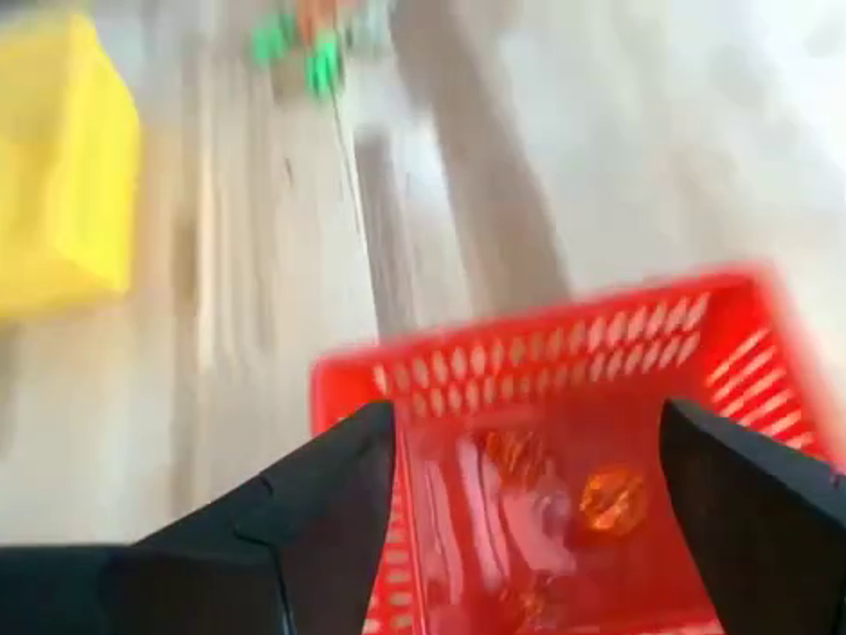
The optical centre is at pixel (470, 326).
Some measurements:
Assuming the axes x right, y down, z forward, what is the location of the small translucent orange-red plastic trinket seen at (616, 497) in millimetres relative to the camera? (51, 66, 219)
